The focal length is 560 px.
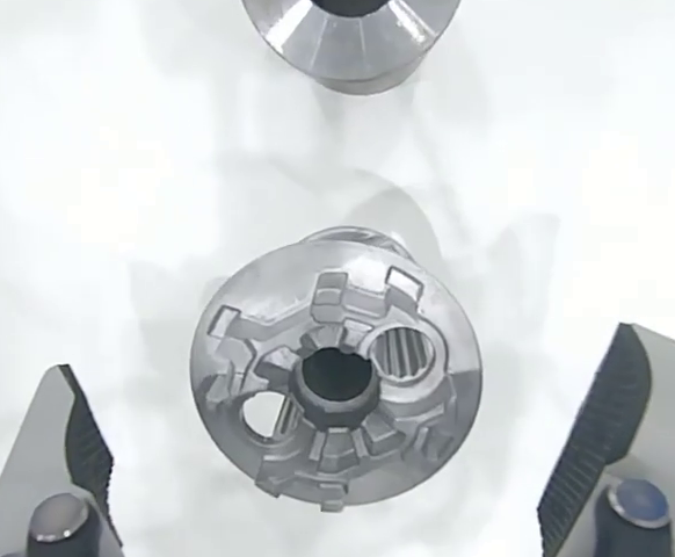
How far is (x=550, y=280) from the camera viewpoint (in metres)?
0.151

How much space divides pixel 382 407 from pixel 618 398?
0.045m

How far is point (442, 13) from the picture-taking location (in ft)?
0.292

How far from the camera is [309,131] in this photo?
145mm

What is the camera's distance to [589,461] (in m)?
0.087

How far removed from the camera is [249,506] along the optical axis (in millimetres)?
183

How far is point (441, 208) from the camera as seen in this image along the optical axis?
0.148m

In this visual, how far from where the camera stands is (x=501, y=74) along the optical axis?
0.449 ft

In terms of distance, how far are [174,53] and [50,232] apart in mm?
61

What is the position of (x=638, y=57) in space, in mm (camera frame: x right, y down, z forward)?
(72, -53, 133)

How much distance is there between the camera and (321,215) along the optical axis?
0.152 meters

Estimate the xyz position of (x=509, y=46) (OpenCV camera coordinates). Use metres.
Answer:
(0.041, -0.055, 0.135)

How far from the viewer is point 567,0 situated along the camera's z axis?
0.131 meters

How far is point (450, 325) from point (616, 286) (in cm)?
6.6

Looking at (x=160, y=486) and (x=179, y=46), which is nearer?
(x=179, y=46)

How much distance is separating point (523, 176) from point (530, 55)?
1.16 inches

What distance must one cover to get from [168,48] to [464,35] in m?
0.072

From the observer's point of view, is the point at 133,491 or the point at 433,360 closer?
the point at 433,360

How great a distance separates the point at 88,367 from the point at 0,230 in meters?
0.046

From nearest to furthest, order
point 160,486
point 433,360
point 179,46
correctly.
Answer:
1. point 433,360
2. point 179,46
3. point 160,486

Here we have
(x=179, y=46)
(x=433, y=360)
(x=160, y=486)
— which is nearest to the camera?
(x=433, y=360)

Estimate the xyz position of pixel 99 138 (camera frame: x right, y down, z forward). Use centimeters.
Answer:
(-6.3, -3.5, 15.1)

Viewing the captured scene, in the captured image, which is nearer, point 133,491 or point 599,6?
point 599,6
